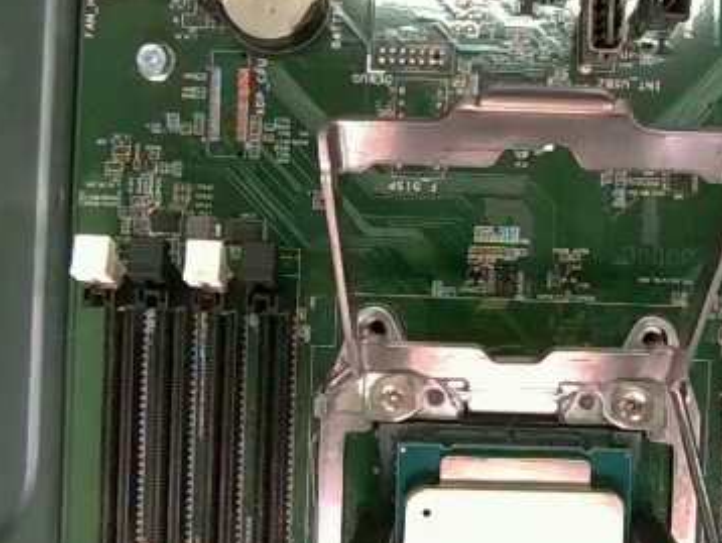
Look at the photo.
Distance, the surface at (186, 410) to the surface at (448, 101)?
Answer: 8.1 centimeters.
What is the depth value of the surface at (448, 101)?
Answer: 16.1 centimeters.
Estimate the camera's range to the surface at (456, 414).
Answer: 15.6 centimeters.
